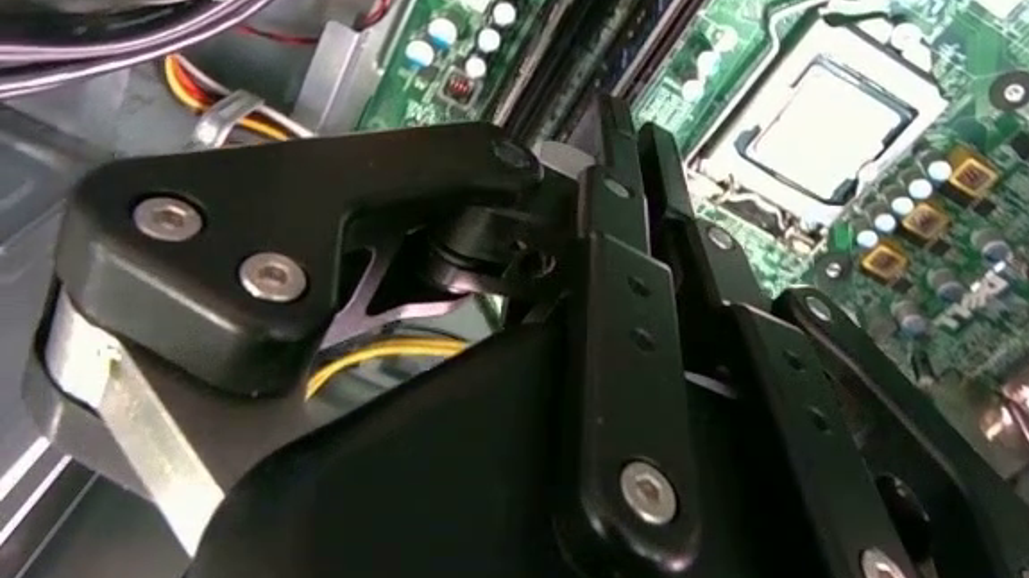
### What's the grasp width for the CPU socket?
A: 4 centimeters B: 6 centimeters
B

### What is the depth value of the CPU socket?
A: 20 centimeters B: 12 centimeters
A

